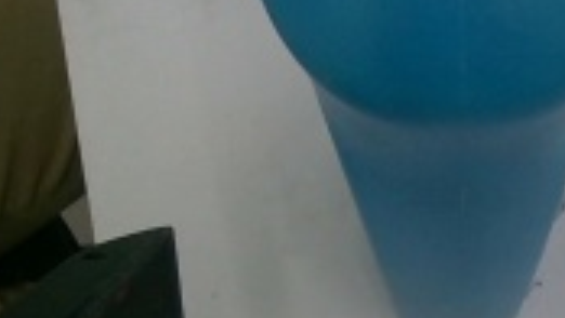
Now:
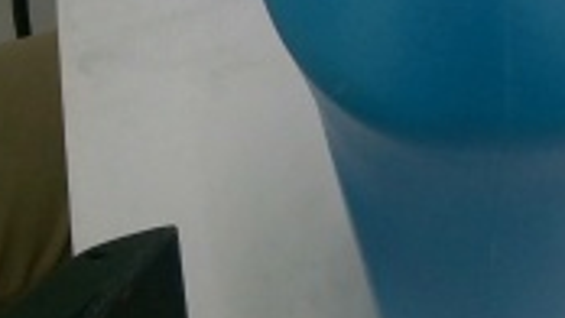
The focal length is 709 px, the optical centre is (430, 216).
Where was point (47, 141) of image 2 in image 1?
[42, 59]
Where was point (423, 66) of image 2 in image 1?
[395, 62]
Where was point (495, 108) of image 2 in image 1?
[454, 95]
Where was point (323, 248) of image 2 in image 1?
[318, 169]
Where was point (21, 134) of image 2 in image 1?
[16, 53]
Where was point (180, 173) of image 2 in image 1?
[180, 99]
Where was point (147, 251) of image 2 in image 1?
on the gripper
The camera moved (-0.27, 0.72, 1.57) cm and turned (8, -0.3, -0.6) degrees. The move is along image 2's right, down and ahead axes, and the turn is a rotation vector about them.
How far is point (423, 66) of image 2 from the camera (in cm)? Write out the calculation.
Same point in image 1: (395, 62)
Lens distortion: small
With the camera's turn undone = (395, 62) rotated by (-8, 0.3, 0.6) degrees = (400, 163)
Shift in y = 163 − 66 = 97 px
Pixels from centre = 163 − 216 = -53 px
Depth = (focal length × move down − pixels from centre × move ahead) / shift = (709 × 0.72 − (-53) × 1.57) / 97 = (510.48 − (-83.21)) / 97 = 593.69 / 97 = 6.1 cm
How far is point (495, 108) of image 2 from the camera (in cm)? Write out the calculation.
Same point in image 1: (454, 95)
Lens distortion: small
With the camera's turn undone = (454, 95) rotated by (-8, 0.3, 0.6) degrees = (458, 195)
Shift in y = 195 − 108 = 87 px
Pixels from centre = 195 − 216 = -21 px
Depth = (focal length × move down − pixels from centre × move ahead) / shift = (709 × 0.72 − (-21) × 1.57) / 87 = (510.48 − (-32.97)) / 87 = 543.45 / 87 = 6.2 cm
